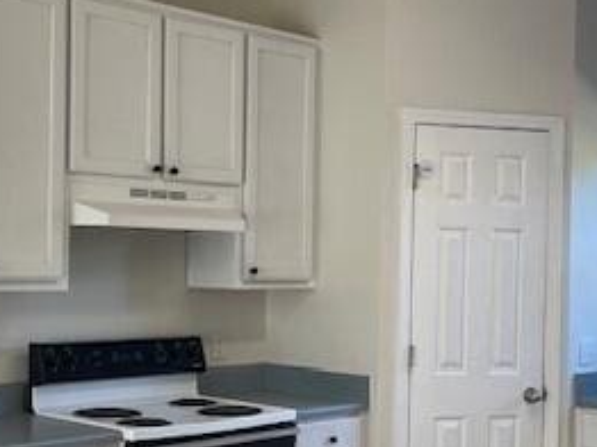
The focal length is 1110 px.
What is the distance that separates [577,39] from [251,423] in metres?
2.08

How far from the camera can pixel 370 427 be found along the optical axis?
14.0 ft

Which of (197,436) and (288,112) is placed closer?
(197,436)

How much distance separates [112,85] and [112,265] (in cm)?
73

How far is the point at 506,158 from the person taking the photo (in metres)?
4.40

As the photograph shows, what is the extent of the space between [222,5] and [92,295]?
129 cm

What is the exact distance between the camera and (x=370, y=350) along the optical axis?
14.1ft

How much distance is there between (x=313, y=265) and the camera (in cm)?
443

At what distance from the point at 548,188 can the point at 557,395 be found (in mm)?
836

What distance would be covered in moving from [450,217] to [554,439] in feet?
3.28

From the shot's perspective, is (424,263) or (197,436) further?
(424,263)

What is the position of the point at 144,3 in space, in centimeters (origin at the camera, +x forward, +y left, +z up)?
(380, 52, 74)

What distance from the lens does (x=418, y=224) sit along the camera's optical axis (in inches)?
168

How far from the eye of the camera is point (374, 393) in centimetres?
425

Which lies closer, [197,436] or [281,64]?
[197,436]

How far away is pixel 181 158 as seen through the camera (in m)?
3.92

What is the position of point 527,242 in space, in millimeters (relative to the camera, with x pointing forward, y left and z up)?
(4430, -917, -78)

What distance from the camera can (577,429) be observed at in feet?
14.7

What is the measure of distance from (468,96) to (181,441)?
5.84 ft

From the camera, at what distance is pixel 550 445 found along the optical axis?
4418mm

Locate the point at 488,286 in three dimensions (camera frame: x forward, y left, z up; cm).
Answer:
(437, -75, -25)
